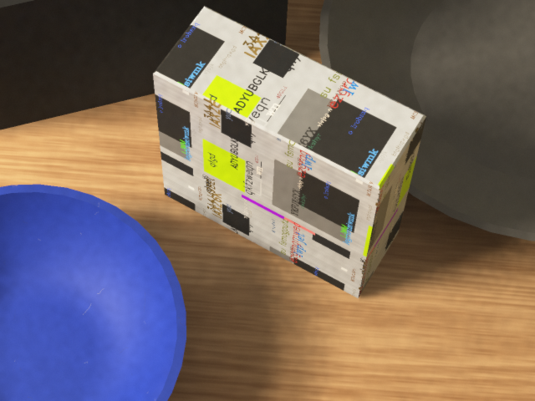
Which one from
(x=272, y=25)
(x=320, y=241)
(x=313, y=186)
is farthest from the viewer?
(x=272, y=25)

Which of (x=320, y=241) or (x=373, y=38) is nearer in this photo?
(x=320, y=241)

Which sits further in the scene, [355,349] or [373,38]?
[373,38]

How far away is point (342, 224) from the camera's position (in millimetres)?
409

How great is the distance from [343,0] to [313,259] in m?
0.102

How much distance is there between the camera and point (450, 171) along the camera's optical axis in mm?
460

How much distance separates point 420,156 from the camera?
460mm

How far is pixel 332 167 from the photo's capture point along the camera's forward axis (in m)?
0.383

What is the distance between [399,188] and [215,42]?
7.3cm

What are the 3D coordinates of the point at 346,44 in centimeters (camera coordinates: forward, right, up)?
(47.5, 2.9, 5.6)

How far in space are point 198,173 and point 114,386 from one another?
75 millimetres

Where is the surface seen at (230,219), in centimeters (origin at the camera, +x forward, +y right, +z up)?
(45.1, -1.3, -0.6)

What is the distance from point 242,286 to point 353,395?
5.3 cm

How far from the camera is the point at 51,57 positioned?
44.7 centimetres

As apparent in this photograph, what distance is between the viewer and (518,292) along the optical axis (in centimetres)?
45.0

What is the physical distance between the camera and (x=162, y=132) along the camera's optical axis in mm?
425

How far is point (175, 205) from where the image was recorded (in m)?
0.463

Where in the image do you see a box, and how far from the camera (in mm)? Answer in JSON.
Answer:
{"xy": [284, 149], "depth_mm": 390}
